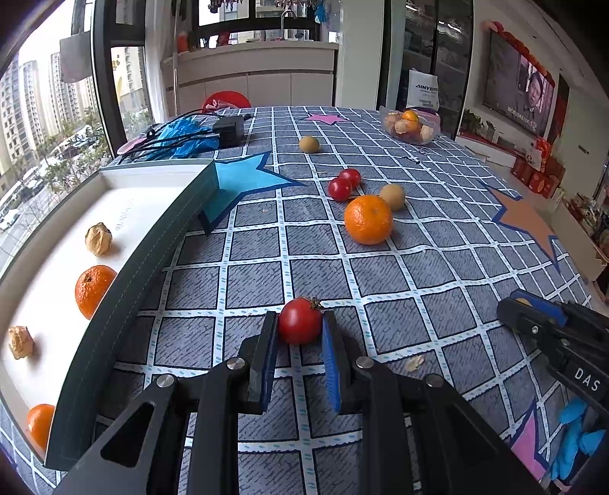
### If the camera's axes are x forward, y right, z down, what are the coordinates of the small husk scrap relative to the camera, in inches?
(4.3, 2.5, 2.3)

